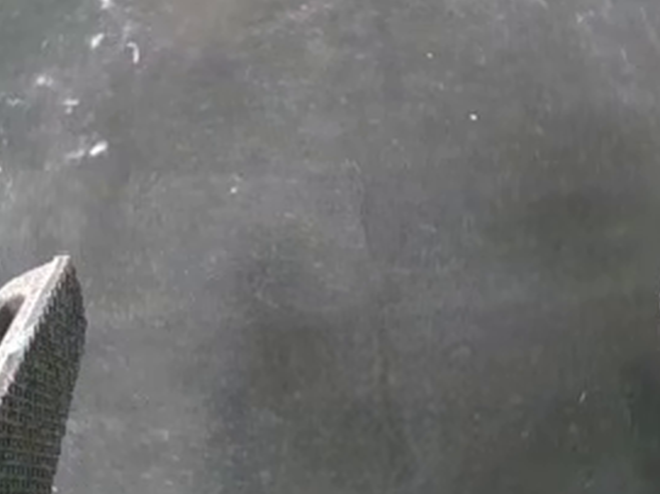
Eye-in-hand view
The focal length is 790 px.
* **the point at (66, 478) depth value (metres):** 0.189
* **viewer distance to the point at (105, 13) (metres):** 0.248
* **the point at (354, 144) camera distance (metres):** 0.224
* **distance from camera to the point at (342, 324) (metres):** 0.202
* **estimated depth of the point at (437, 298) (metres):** 0.205
